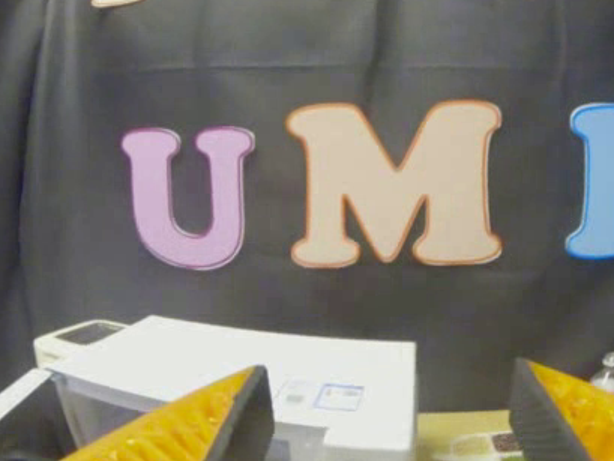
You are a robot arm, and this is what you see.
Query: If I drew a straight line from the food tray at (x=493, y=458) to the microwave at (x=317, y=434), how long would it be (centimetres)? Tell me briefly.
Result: ~36.6 cm
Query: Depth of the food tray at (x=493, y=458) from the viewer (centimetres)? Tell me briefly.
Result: Roughly 61.7 cm from the viewpoint.
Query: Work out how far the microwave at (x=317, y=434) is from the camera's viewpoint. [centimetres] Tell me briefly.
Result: The microwave at (x=317, y=434) sits about 42.9 cm away.
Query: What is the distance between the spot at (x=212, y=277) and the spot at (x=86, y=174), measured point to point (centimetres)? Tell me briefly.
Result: Just about 36.7 cm.
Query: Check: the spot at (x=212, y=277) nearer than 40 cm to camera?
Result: No.
